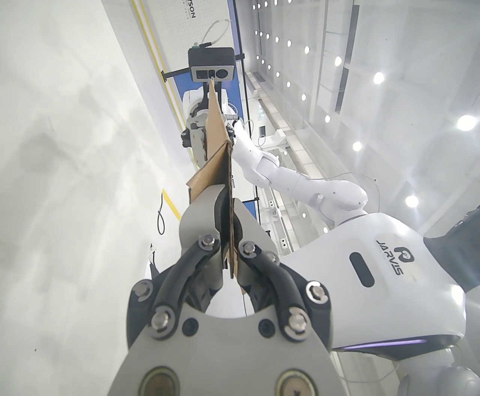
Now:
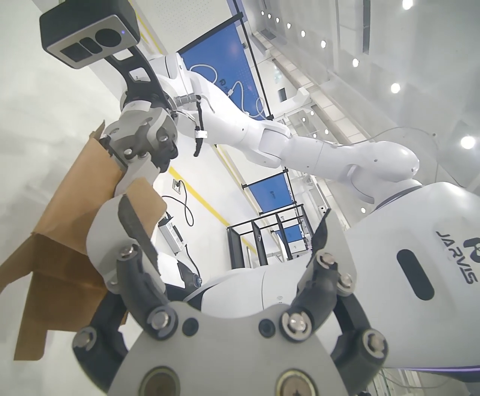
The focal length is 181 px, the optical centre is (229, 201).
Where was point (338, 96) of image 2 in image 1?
[309, 143]
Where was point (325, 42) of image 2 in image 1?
[305, 96]
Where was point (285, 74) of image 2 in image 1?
[267, 114]
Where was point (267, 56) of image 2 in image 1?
[255, 95]
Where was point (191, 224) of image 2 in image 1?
[161, 232]
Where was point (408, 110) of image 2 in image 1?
[364, 165]
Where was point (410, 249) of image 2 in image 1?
[359, 252]
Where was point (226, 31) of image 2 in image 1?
hidden
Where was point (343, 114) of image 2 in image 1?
[311, 159]
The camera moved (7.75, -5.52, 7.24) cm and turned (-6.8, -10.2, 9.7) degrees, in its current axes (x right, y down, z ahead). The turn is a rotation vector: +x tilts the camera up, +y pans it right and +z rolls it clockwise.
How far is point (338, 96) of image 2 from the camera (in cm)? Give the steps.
Match in image 1: (309, 143)
Lens distortion: small
Corrected for the turn = (309, 143) rotated by (6.8, 10.2, -9.7) degrees = (342, 93)
Disparity in x = 342 - 338 = 4 px, too small to triangulate
Estimated depth ≈ 463.2 cm
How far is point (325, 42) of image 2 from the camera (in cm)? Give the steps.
Match in image 1: (305, 96)
Lens distortion: too large to triangulate
Estimated depth ≈ 419.9 cm
